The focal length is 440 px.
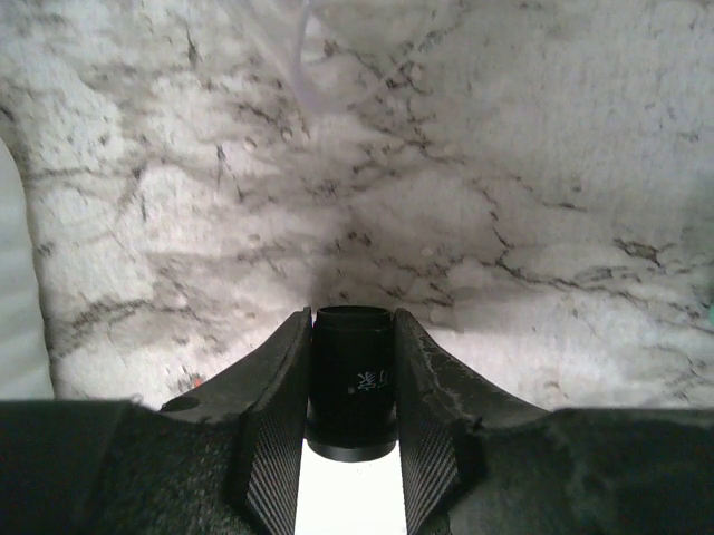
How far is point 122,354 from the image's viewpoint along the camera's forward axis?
6.84 inches

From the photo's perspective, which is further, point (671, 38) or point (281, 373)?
point (671, 38)

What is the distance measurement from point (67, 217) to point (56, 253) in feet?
0.05

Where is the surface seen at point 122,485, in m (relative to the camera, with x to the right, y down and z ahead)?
(-0.018, 0.016, 0.032)

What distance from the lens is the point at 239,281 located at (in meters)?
0.16

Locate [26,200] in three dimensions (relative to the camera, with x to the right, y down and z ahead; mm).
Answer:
(-127, -27, 165)

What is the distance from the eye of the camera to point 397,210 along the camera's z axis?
0.475 feet

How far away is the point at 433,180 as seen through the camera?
141 mm

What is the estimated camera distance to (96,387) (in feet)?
0.59

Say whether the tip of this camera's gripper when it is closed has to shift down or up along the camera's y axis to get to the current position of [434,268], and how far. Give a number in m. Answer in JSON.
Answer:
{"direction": "up", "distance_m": 0.019}

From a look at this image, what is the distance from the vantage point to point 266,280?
15.7cm

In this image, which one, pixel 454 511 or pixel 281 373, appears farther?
pixel 281 373

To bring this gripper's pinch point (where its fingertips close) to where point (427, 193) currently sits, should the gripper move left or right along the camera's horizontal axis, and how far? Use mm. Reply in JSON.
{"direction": "right", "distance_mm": 28}

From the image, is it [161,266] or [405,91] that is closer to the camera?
[405,91]

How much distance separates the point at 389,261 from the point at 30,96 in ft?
0.47

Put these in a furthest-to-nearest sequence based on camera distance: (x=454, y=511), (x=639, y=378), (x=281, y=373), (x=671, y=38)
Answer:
(x=639, y=378)
(x=671, y=38)
(x=281, y=373)
(x=454, y=511)

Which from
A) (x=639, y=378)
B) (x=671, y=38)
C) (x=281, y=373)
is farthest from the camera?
(x=639, y=378)

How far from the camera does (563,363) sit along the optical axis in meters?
0.15

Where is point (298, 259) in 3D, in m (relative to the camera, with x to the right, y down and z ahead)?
(-0.021, -0.004, 0.154)

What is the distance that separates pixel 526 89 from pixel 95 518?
0.465 ft

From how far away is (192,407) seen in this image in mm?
70

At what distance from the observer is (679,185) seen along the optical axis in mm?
130

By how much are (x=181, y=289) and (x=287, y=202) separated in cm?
5.4

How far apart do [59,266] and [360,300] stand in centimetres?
11.9

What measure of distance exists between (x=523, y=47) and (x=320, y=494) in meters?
0.17

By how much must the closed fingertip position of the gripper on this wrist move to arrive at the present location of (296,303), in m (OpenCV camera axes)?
(-0.017, -0.006, 0.009)

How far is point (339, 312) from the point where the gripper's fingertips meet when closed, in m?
0.01
